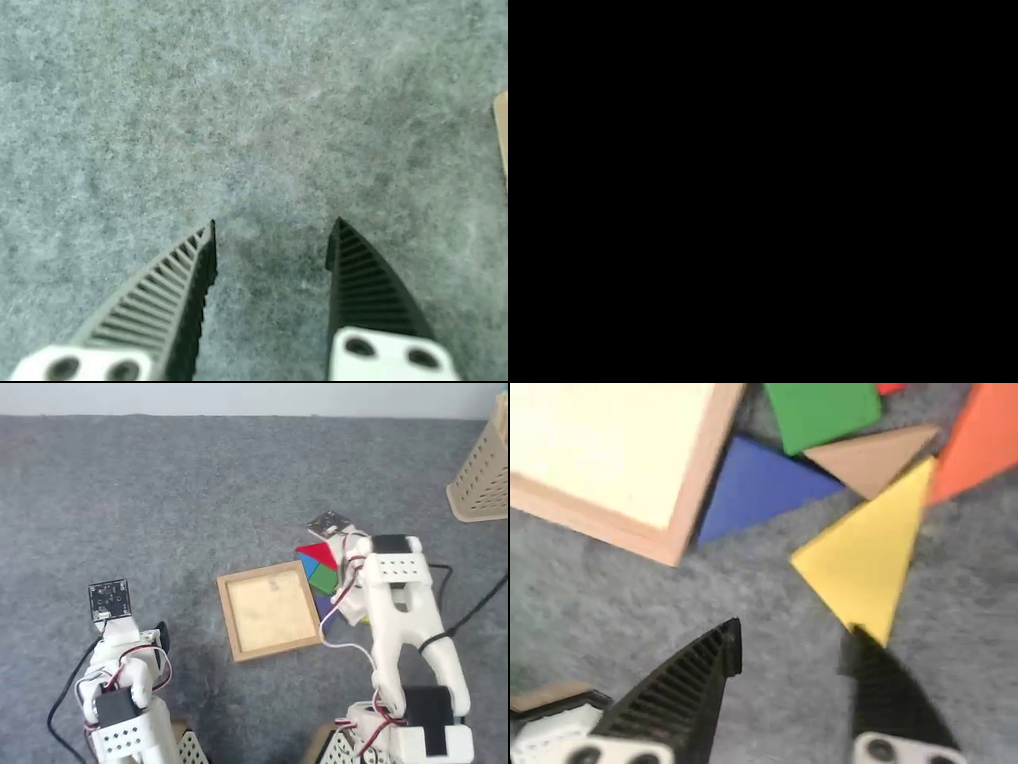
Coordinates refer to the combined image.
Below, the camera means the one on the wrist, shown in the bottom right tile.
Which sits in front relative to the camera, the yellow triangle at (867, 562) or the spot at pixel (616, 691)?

The yellow triangle at (867, 562)

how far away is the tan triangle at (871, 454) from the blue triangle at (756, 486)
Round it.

5 centimeters

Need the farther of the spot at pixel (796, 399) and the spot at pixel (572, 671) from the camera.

The spot at pixel (572, 671)

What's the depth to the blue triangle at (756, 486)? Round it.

15 centimeters

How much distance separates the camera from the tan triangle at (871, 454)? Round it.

14 centimeters

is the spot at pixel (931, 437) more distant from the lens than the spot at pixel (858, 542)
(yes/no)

No

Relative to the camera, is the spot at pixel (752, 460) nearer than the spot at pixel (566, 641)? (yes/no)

Yes

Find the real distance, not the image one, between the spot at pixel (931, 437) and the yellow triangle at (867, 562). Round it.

5 centimeters

